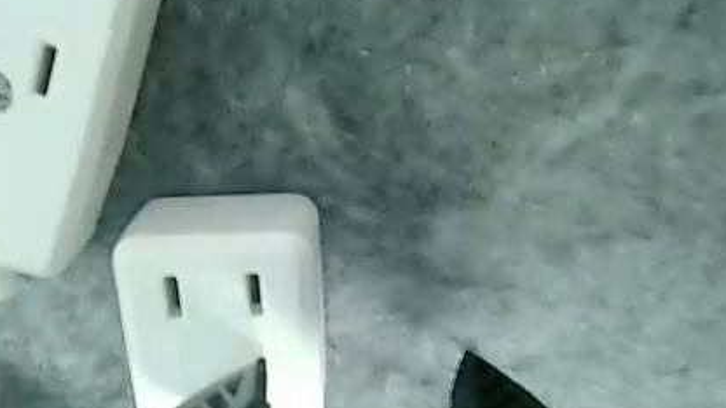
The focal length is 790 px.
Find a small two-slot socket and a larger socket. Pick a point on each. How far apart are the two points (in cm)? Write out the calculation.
Small two-slot socket: at (222, 304), depth ≈ 12.3 cm
Larger socket: at (14, 63), depth ≈ 11.0 cm
Difference in the image plane ≈ 4.4 cm
Depth difference = 12.3 − 11.0 = 1.3 cm
Distance = √(difference in the image plane² + depth difference²) = √(4.4² + 1.3²) = 4.6 cm
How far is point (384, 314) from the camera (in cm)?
14.2
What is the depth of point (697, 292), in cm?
14.1
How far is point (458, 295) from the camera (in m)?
0.139
